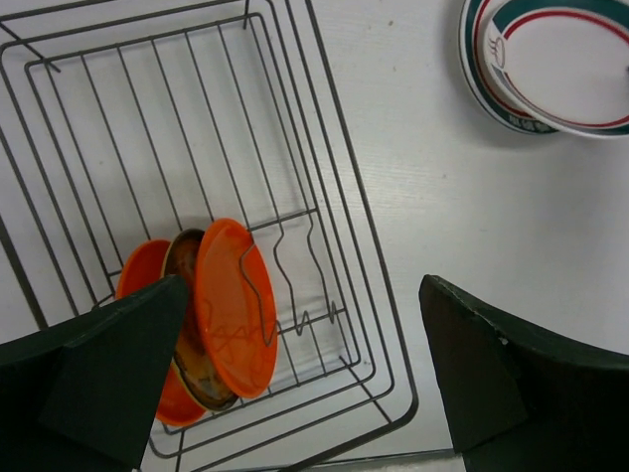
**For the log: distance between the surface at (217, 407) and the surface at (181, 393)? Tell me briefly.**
The estimated distance from the surface at (181, 393) to the surface at (217, 407) is 1.1 inches.

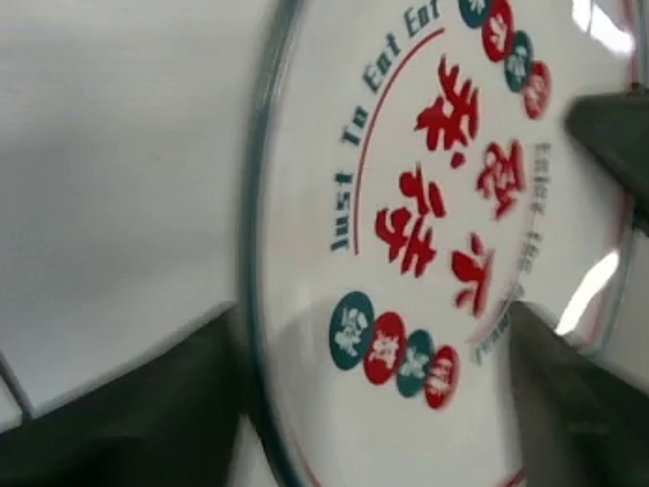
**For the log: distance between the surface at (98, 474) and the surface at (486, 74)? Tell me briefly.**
The estimated distance from the surface at (486, 74) to the surface at (98, 474) is 6.0 inches.

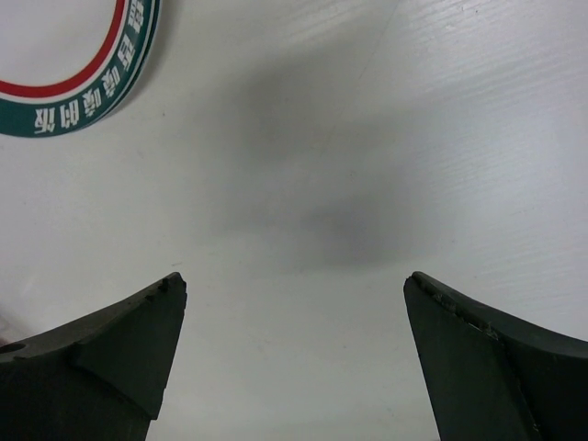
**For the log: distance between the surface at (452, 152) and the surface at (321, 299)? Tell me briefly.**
The estimated distance from the surface at (321, 299) to the surface at (452, 152) is 5.2 inches.

